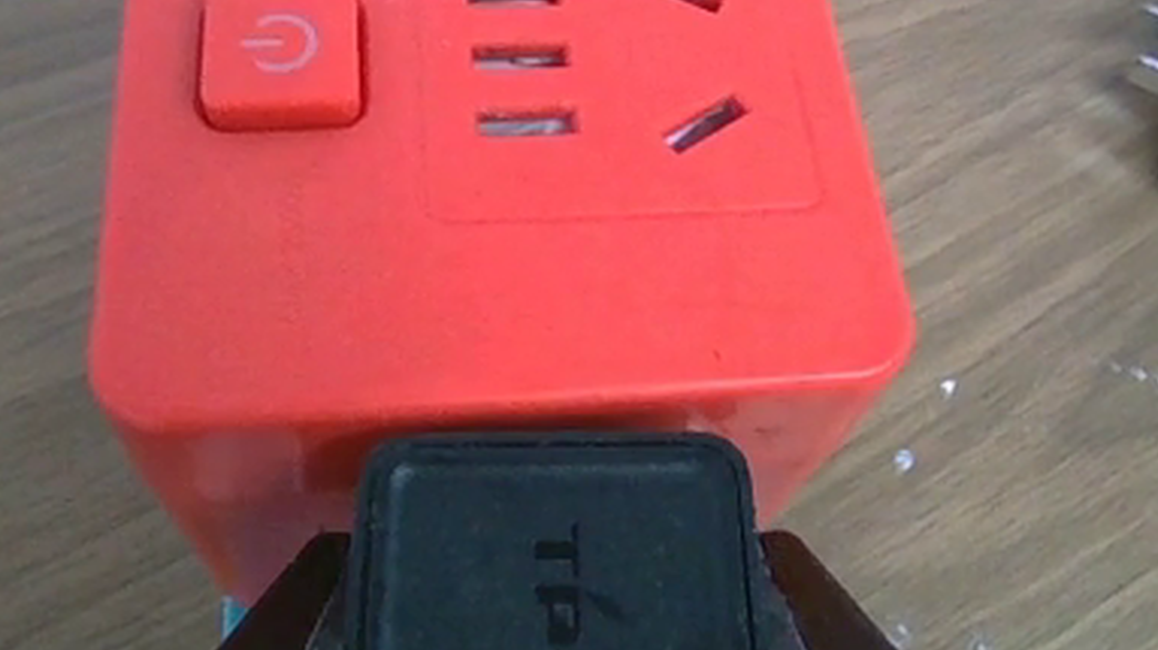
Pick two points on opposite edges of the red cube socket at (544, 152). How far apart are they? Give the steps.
True size ≈ 5.9 cm
Edge pixels: (104, 224), (853, 103)
Size in pixels = √((853 − 104)² + (224 − 103)²) = 759 px
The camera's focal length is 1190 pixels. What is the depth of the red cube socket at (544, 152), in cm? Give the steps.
Depth = focal length × true size / size in pixels = 1190 × 5.9 / 759 = 9.3 cm
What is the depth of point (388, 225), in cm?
8.7
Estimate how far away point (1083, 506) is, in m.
0.179
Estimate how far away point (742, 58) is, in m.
0.098
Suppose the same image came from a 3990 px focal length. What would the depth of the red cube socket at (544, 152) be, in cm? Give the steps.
Depth = focal length × true size / size in pixels = 3990 × 5.9 / 759 = 31.0 cm
